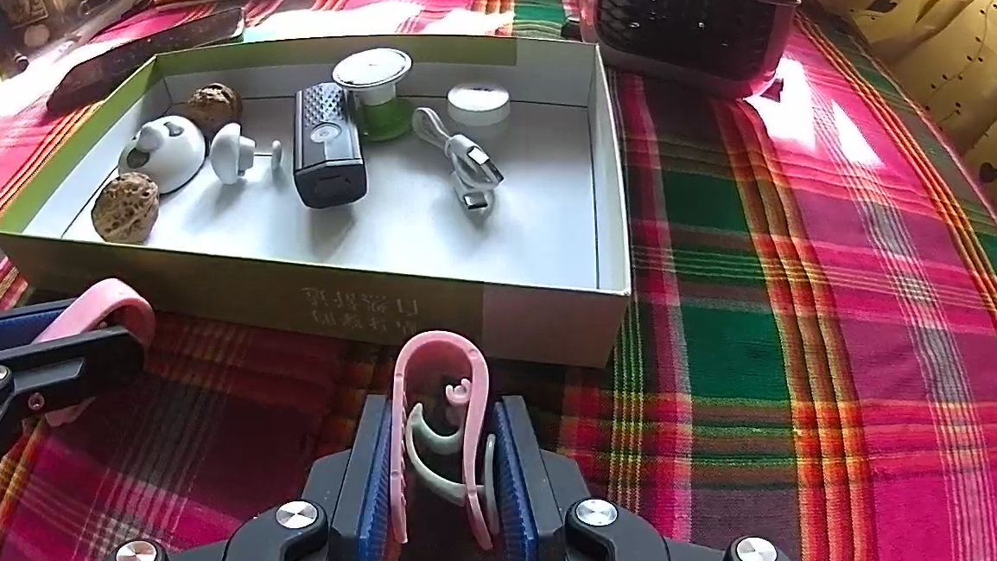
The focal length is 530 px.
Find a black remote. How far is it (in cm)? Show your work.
Position in the image: (329, 168)
Endpoints: (293, 151), (358, 138)
Apparent size = √((358 − 293)² + (151 − 138)²) = 66 px
Real size ≈ 2.5 cm
Depth = focal length × real size / apparent size = 530 × 2.5 / 66 = 20.1 cm
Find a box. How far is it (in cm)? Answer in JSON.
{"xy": [560, 200], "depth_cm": 19.8}
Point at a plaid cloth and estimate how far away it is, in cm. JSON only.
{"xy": [838, 371], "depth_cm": 14.2}
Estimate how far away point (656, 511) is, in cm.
12.3
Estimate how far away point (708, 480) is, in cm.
12.7
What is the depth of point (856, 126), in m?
0.24
